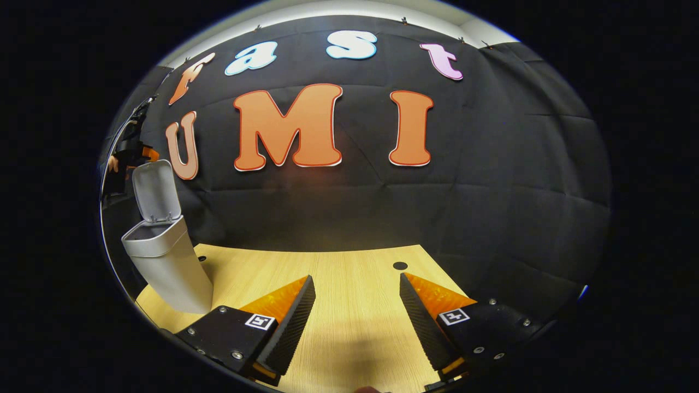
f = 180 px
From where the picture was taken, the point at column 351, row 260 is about 61.5 cm away.
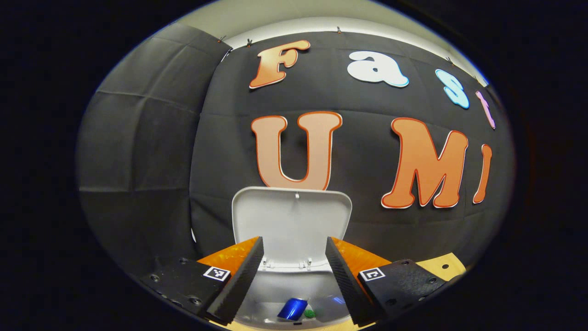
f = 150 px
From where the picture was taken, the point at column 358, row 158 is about 42.8 cm away.
